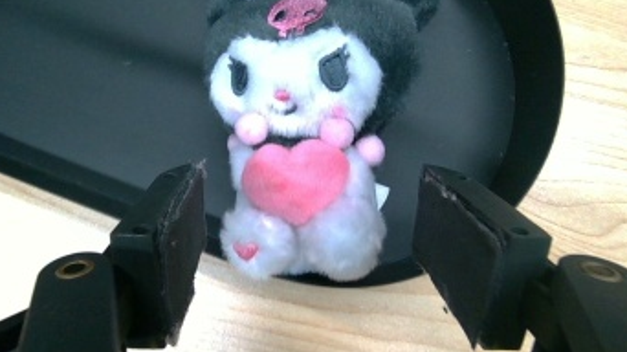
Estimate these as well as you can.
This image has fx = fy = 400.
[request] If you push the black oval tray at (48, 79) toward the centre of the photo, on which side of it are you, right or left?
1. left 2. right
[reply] 1.
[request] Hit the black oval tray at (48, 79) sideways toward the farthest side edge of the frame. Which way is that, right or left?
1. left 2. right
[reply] 2.
